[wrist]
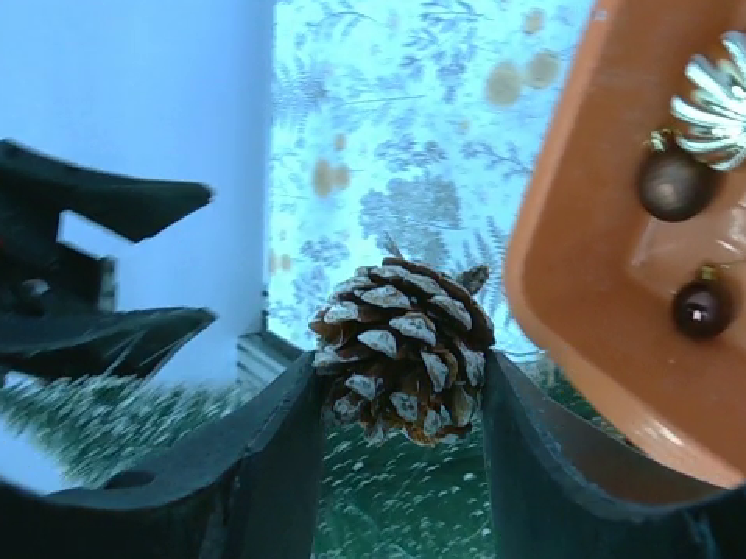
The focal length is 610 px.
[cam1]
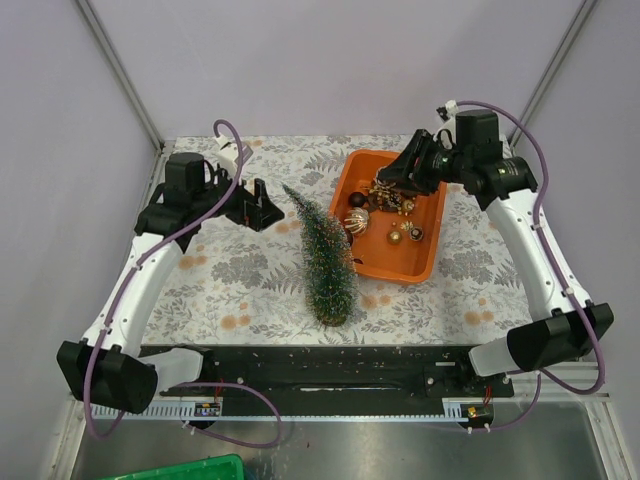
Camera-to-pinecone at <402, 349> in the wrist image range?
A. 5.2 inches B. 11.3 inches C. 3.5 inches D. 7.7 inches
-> A
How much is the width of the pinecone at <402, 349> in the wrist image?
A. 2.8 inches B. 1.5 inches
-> B
